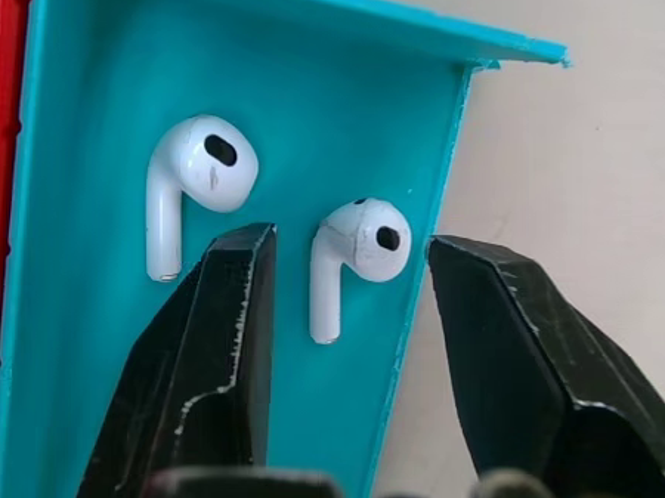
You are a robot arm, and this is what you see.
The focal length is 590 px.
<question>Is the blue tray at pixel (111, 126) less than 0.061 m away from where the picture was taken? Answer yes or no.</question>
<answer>No</answer>
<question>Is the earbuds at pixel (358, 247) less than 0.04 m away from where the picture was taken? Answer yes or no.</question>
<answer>No</answer>
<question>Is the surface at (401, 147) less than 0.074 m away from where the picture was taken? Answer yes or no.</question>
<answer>No</answer>
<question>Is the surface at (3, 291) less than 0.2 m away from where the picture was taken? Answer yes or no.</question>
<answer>Yes</answer>
